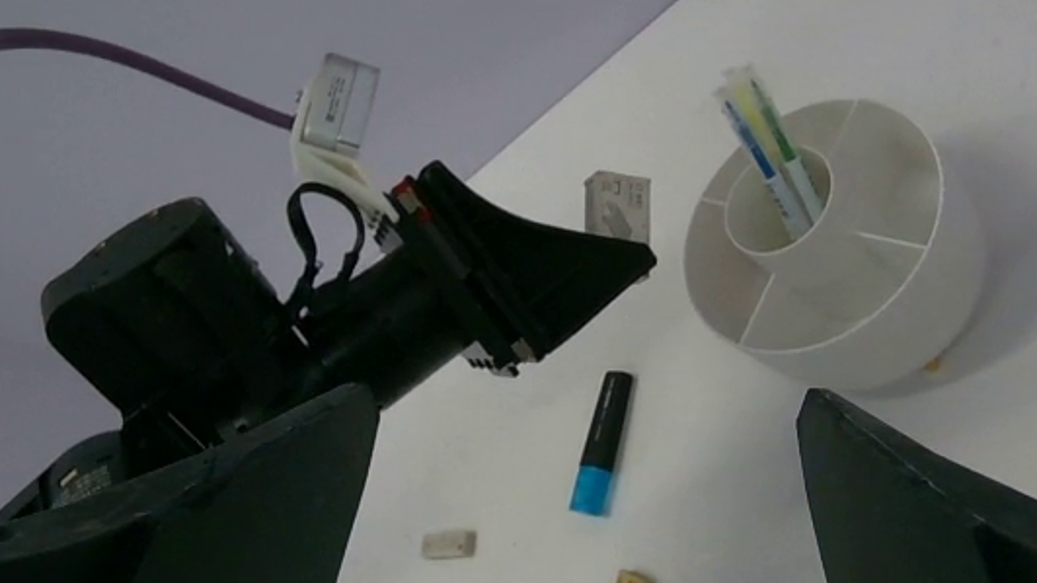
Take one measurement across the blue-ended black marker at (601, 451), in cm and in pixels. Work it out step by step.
Actual size ≈ 10.2 cm
Edge pixels: (586, 514), (620, 374)
Size in pixels = sqrt((620 - 586)^2 + (514 - 374)^2) = 144 px
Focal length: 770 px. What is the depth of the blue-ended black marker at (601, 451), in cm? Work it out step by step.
Distance from the camera = focal length * actual size / size in pixels = 770 * 10.2 / 144 = 54.5 cm
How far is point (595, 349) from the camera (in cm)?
60.2
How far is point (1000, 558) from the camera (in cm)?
7.3
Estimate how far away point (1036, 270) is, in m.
0.406
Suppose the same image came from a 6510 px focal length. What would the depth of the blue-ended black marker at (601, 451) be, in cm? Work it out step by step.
Distance from the camera = focal length * actual size / size in pixels = 6510 * 10.2 / 144 = 461.1 cm
